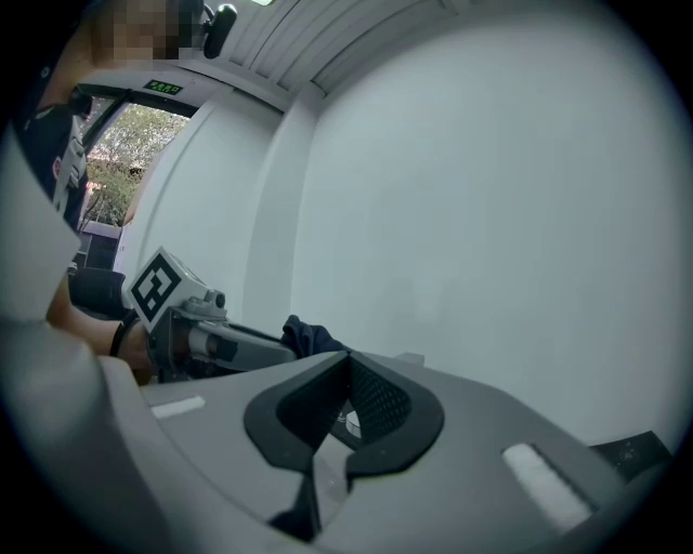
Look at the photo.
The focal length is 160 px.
- Which of the cloth at <311, 337> and the spot at pixel <231, 220> is at the greater distance from the camera? Answer in a sentence.
- Seen from the camera, of the cloth at <311, 337> and the spot at pixel <231, 220> the further one is the spot at pixel <231, 220>.
- What depth would a depth sensor at the camera report for the spot at pixel <250, 319>? I need it in centimeters. Answer in a sentence.
- The spot at pixel <250, 319> is at a depth of 54.4 centimeters.
- What's the distance to the spot at pixel <458, 215> from the camera position? I need it in centimeters. Answer in a sentence.
- From the viewpoint of this photo, the spot at pixel <458, 215> is 27.4 centimeters away.
- Tell me the distance between the camera and the spot at pixel <200, 254>. I need it in centimeters. Answer in a sentence.
- Seen from the camera, the spot at pixel <200, 254> lies at a depth of 65.9 centimeters.
- Say the depth of the spot at pixel <239, 289>. I need it in centimeters. Answer in a sentence.
- Relative to the camera, the spot at pixel <239, 289> sits at a depth of 57.3 centimeters.
- What's the as-the-crow-flies distance from the spot at pixel <296, 332> to the cloth at <311, 337>? I need it in centimeters. Answer in a sentence.
- Between the spot at pixel <296, 332> and the cloth at <311, 337>, the distance is 1.6 centimeters.
